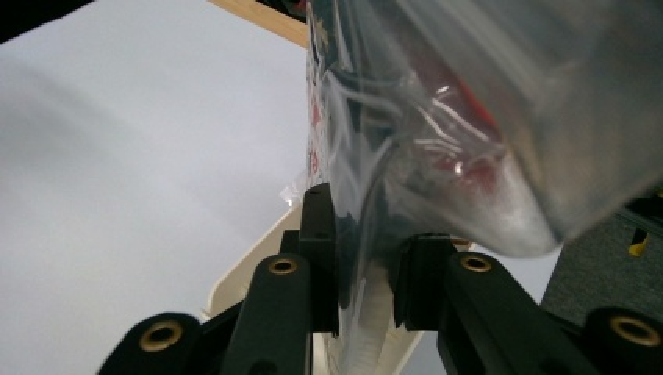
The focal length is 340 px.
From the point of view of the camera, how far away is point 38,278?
1.047 feet

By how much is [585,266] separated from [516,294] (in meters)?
1.27

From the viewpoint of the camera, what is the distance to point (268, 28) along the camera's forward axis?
1.832ft

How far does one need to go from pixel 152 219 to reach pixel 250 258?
0.461ft

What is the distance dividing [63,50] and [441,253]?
2.078ft

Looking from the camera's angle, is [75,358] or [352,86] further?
[75,358]

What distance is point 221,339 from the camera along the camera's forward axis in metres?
0.07

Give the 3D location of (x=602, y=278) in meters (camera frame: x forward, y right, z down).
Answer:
(1.033, 0.832, 0.280)

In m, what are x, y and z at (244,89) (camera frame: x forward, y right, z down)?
(0.467, -0.119, -0.135)

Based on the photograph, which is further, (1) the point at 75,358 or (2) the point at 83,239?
(2) the point at 83,239

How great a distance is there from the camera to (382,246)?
0.08 meters

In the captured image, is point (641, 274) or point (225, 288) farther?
point (641, 274)

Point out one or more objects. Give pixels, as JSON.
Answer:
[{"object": "film", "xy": [438, 141]}]

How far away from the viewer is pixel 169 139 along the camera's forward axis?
16.34 inches

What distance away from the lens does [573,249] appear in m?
1.08

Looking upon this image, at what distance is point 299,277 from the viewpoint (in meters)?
0.07

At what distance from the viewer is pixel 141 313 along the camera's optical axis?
1.002ft

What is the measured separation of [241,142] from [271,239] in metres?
0.17
